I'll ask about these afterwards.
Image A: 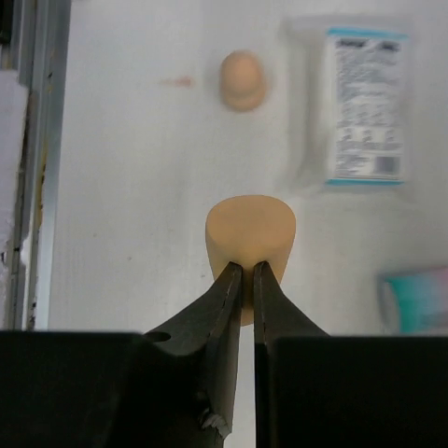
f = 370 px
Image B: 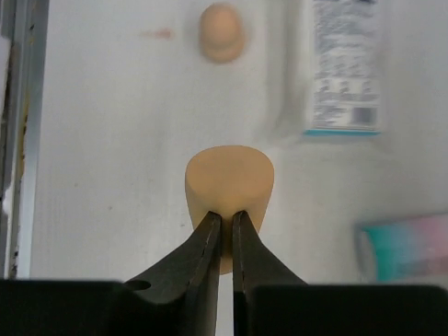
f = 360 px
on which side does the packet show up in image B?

right

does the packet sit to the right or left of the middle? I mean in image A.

right

